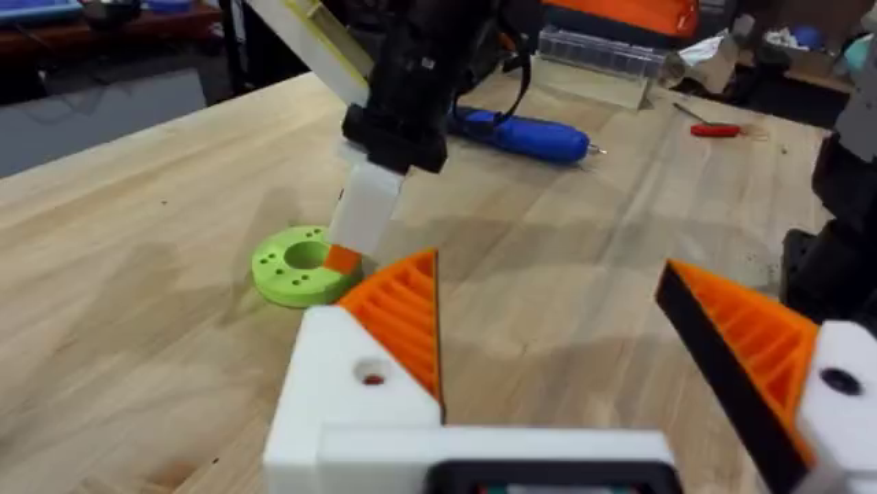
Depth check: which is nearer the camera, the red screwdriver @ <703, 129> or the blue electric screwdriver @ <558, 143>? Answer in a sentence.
The nearer one is the blue electric screwdriver.
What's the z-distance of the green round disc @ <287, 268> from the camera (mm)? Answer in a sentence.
I'd say 400 millimeters.
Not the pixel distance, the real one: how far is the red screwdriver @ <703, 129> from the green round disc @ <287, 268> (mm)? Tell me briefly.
Roughly 637 millimeters in a straight line.
